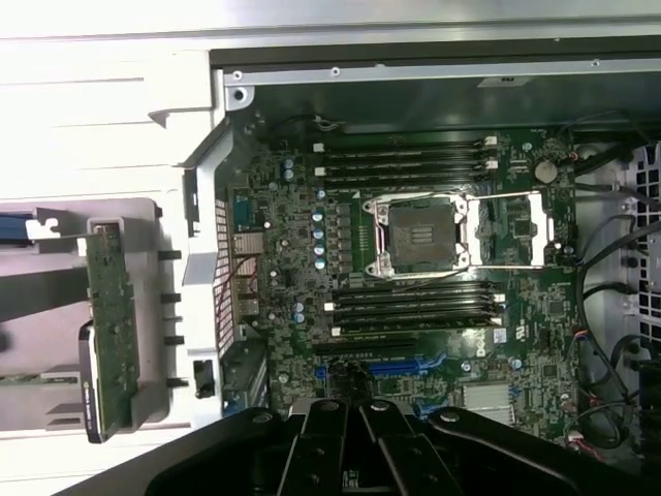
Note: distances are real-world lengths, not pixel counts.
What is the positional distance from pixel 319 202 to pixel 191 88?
6.62 inches

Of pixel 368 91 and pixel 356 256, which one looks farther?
pixel 356 256

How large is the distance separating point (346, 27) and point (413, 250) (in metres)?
0.213

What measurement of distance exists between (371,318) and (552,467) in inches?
10.95

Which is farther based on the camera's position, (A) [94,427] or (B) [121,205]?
(B) [121,205]

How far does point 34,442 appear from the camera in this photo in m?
0.375

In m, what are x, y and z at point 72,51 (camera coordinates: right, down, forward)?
(-0.234, -0.183, 0.365)

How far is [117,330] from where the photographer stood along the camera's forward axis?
316 millimetres

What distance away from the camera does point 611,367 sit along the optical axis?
0.348m

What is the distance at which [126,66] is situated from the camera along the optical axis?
36.7cm

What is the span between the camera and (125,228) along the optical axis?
0.330 metres

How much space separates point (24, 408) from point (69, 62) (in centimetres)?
31.8

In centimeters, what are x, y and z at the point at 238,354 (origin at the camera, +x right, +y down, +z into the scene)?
(-6.9, 7.7, 30.7)

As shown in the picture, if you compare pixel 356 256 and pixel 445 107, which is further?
pixel 356 256

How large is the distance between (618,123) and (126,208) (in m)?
0.444

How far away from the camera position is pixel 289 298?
35.8cm

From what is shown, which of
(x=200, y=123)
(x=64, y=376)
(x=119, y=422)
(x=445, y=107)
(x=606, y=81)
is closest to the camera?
(x=200, y=123)

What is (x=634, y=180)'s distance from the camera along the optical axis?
373 millimetres

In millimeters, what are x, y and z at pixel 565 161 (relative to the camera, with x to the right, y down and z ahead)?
(211, -81, 360)

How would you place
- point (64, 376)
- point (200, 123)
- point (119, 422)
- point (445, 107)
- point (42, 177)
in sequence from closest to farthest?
point (200, 123) → point (445, 107) → point (119, 422) → point (64, 376) → point (42, 177)

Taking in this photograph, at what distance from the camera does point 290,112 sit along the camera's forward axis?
0.888ft

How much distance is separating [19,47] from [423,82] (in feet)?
1.232

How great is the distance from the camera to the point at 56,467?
37.6 centimetres
